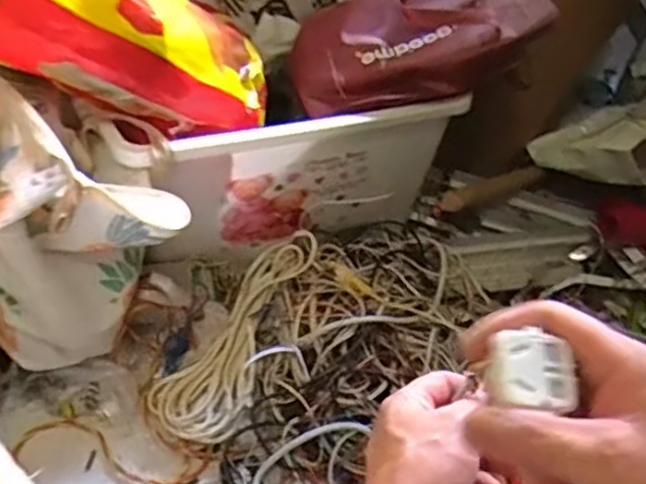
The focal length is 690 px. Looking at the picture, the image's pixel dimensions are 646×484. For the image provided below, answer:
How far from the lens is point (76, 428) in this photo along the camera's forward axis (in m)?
0.880

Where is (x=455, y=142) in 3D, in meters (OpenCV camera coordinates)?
(0.227, -0.170, 1.183)

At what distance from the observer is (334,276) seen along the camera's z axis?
0.946 metres

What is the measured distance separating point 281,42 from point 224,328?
0.502 m

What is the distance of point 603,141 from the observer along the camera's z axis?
1.256m

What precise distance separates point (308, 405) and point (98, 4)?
0.530 metres

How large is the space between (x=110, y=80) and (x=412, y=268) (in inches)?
20.17

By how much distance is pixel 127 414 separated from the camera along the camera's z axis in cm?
89.1

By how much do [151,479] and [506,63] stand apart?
715 mm

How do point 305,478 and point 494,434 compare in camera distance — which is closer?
point 494,434

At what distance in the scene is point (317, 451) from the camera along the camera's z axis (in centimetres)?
87.4

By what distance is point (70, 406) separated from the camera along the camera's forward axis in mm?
886

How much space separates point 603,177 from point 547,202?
0.104 meters

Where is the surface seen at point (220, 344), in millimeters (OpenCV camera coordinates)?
(-143, 141, 957)

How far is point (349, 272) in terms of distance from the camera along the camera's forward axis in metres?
0.947

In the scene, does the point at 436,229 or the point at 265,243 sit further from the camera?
the point at 436,229

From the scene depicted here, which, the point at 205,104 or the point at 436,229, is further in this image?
the point at 436,229

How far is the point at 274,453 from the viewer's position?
0.885 metres

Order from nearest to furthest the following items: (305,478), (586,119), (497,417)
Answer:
(497,417) < (305,478) < (586,119)

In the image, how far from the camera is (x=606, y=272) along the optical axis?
1104mm

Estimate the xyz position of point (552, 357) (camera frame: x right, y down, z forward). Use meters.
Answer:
(0.105, 0.053, 0.316)

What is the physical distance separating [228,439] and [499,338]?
638 mm

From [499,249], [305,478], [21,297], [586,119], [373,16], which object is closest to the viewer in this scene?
[21,297]
